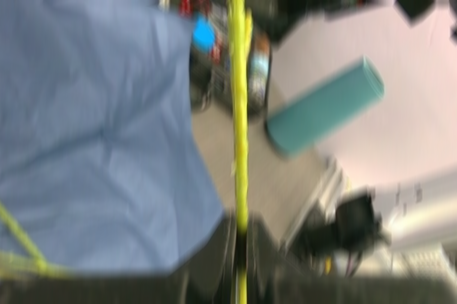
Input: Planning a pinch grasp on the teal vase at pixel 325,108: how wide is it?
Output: 87mm
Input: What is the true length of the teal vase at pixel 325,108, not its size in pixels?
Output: 226mm
